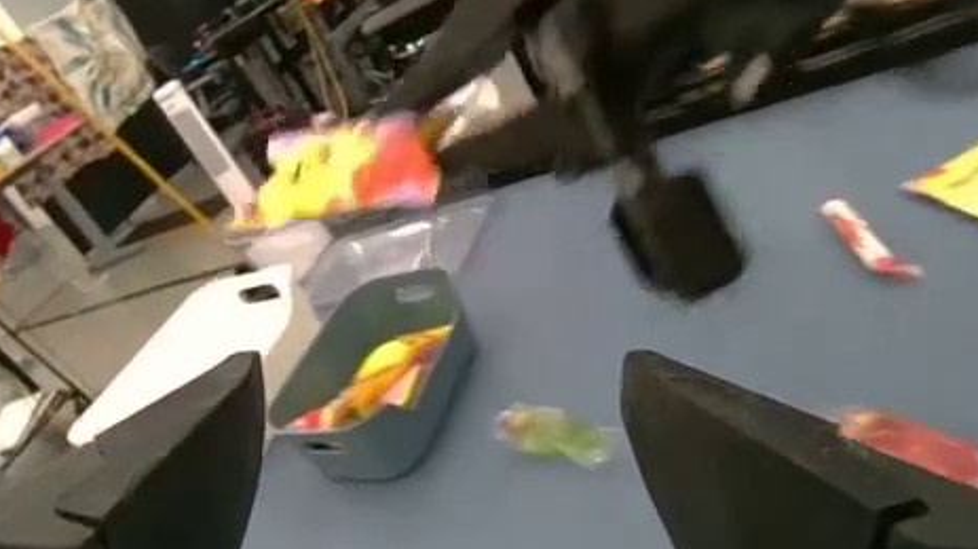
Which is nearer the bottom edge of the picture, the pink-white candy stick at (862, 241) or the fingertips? The fingertips are nearer the bottom of the picture than the pink-white candy stick at (862, 241).
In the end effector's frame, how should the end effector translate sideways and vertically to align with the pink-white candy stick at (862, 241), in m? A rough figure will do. It's 0.25 meters right and 0.06 meters down in the gripper's frame.
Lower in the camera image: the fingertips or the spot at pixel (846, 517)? The spot at pixel (846, 517) is lower in the camera image.
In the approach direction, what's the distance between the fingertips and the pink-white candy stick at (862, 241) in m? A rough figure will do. Approx. 0.26 meters.
